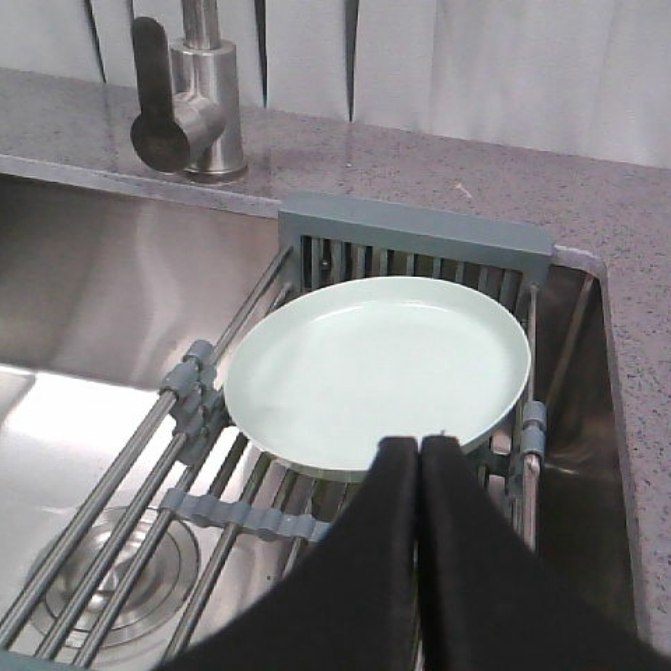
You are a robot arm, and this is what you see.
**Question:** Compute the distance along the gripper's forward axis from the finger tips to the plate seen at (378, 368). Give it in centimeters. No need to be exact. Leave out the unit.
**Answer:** 30

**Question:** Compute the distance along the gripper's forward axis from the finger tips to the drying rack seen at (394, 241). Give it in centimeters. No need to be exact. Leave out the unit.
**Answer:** 37

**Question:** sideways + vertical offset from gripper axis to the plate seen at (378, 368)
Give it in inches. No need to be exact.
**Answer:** left: 1; down: 5

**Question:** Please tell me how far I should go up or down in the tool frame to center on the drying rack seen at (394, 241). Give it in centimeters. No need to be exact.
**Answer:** down: 6

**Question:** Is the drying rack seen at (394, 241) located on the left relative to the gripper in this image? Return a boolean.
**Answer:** true

